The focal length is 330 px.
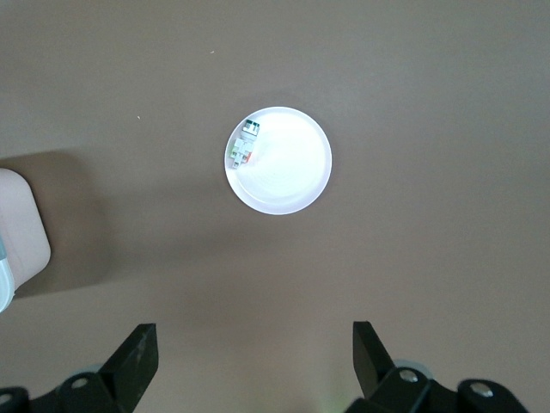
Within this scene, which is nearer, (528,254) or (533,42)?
(533,42)

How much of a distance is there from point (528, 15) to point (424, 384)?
0.685 meters

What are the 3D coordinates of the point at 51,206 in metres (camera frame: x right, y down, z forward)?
(-0.410, -0.003, 0.598)

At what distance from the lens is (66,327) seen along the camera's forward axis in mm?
649

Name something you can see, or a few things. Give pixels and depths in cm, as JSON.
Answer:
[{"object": "plate", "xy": [292, 176], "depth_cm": 59.1}]

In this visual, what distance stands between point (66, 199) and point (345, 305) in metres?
0.554

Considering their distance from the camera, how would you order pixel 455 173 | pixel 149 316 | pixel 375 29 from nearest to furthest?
pixel 375 29 < pixel 455 173 < pixel 149 316

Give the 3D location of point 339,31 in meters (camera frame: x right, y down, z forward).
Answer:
(0.104, -0.291, 0.545)

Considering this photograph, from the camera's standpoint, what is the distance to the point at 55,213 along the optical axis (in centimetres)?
60.0

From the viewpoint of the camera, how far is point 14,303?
636mm

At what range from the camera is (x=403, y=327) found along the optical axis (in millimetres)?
659

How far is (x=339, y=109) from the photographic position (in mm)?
571

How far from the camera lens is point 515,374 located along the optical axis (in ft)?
2.245

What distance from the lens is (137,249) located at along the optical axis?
61.8 cm

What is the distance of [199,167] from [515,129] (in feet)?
1.840

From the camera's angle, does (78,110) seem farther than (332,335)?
No

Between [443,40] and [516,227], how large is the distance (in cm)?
36.7

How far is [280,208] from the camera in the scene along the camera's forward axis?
59.5cm
